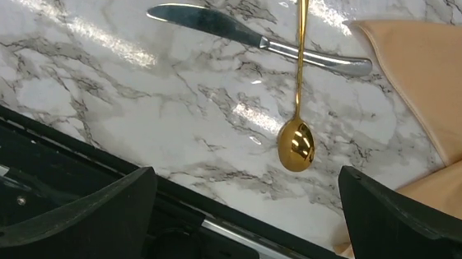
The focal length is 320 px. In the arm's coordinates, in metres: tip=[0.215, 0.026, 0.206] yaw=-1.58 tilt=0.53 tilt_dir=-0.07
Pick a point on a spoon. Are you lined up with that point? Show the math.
Spoon: at (296, 139)
Going straight down, the gripper lands at: (246, 87)
Error right in the picture ≈ 0.049 m
Error up in the picture ≈ -0.053 m
Picture right, in the arm's axes = (cos(yaw), sin(yaw)) = (cos(-1.58), sin(-1.58)) = (-0.009, -1.000)
Picture up, in the arm's axes = (-sin(yaw), cos(yaw)) = (1.000, -0.009)
Move = error right × picture right + error up × picture up = 0.049 × (-0.009, -1.000) + (-0.053) × (1.000, -0.009) = (-0.053, -0.049) m
Target = tip + move = (0.215, 0.026) + (-0.053, -0.049) = (0.162, -0.023) m
Length of the move = √((-0.053)² + (-0.049)²) = 0.072 m
Lined up (within 0.02 m)? 0.072 ≥ 0.02, so no
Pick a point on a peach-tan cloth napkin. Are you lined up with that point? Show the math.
Peach-tan cloth napkin: at (455, 75)
Going straight down, the gripper lands at: (246, 87)
Error right in the picture ≈ 0.218 m
Error up in the picture ≈ 0.009 m
Picture right, in the arm's axes = (cos(yaw), sin(yaw)) = (cos(-1.58), sin(-1.58)) = (-0.009, -1.000)
Picture up, in the arm's axes = (-sin(yaw), cos(yaw)) = (1.000, -0.009)
Move = error right × picture right + error up × picture up = 0.218 × (-0.009, -1.000) + 0.009 × (1.000, -0.009) = (0.007, -0.218) m
Target = tip + move = (0.215, 0.026) + (0.007, -0.218) = (0.222, -0.192) m
Length of the move = √(0.007² + (-0.218)²) = 0.218 m
Lined up (within 0.02 m)? 0.218 ≥ 0.02, so no
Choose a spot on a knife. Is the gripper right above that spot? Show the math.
Knife: at (206, 20)
Going straight down, the gripper lands at: (246, 87)
Error right in the picture ≈ -0.037 m
Error up in the picture ≈ 0.066 m
Picture right, in the arm's axes = (cos(yaw), sin(yaw)) = (cos(-1.58), sin(-1.58)) = (-0.009, -1.000)
Picture up, in the arm's axes = (-sin(yaw), cos(yaw)) = (1.000, -0.009)
Move = error right × picture right + error up × picture up = -0.037 × (-0.009, -1.000) + 0.066 × (1.000, -0.009) = (0.066, 0.036) m
Target = tip + move = (0.215, 0.026) + (0.066, 0.036) = (0.281, 0.062) m
Length of the move = √(0.066² + 0.036²) = 0.075 m
Lined up (within 0.02 m)? 0.075 ≥ 0.02, so no
